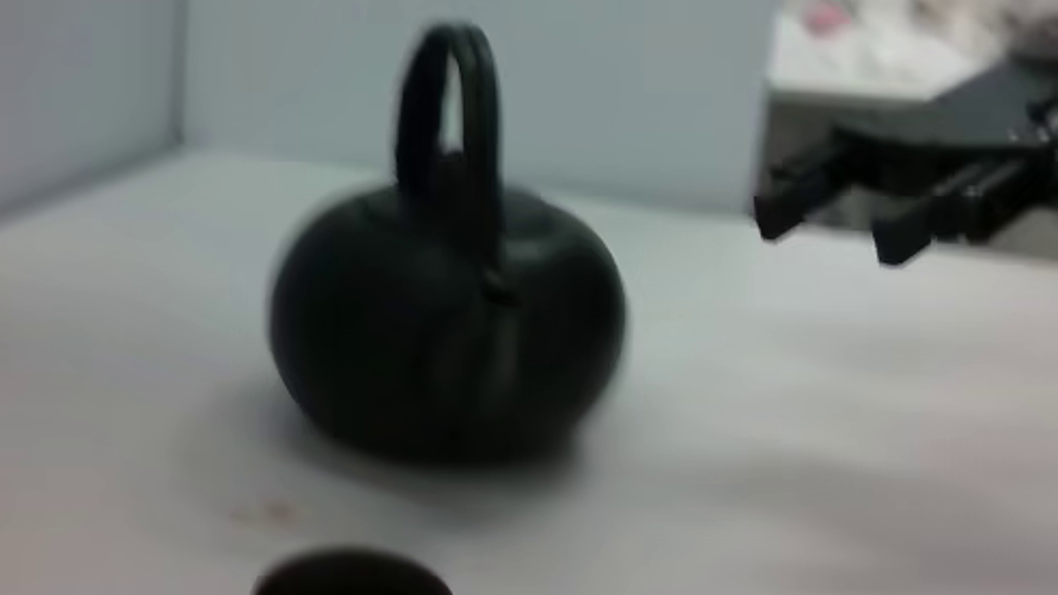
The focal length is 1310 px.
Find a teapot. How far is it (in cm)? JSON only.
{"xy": [449, 317], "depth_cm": 42.3}
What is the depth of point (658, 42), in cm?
83.6
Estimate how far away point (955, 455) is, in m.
0.50
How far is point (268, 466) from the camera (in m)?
0.46
